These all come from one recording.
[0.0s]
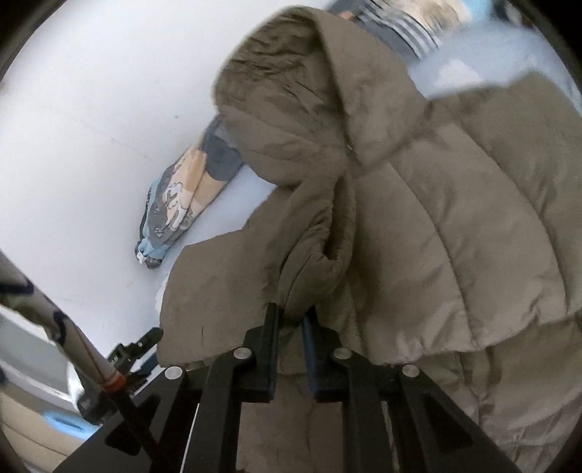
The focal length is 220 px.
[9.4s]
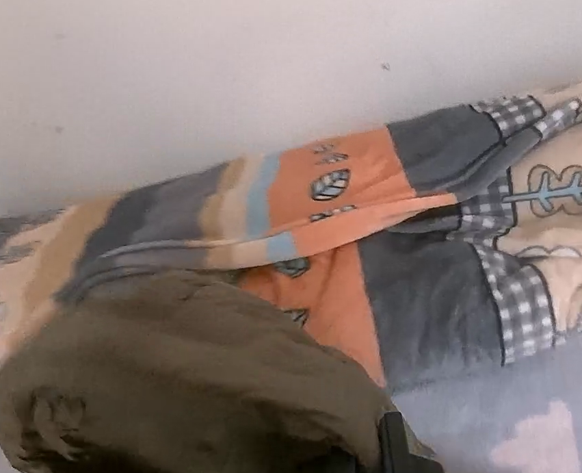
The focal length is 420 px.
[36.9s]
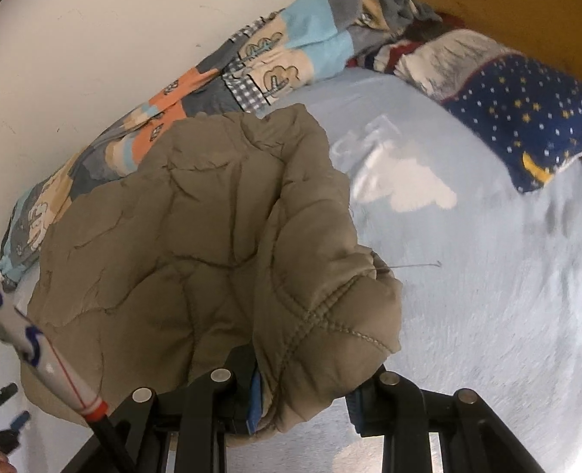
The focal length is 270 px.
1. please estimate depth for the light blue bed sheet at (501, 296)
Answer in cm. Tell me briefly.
About 17.7 centimetres.
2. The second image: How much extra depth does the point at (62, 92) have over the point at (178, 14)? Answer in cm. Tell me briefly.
The point at (62, 92) is 11.2 centimetres farther back.
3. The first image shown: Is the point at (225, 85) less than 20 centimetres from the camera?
no
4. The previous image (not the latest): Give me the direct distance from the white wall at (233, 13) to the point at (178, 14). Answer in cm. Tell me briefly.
Roughly 10.9 centimetres in a straight line.
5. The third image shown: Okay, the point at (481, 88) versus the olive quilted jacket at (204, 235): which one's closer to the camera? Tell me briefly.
That would be the olive quilted jacket at (204, 235).
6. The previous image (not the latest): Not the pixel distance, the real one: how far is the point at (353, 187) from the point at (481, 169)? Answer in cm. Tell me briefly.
The distance is about 15.1 centimetres.
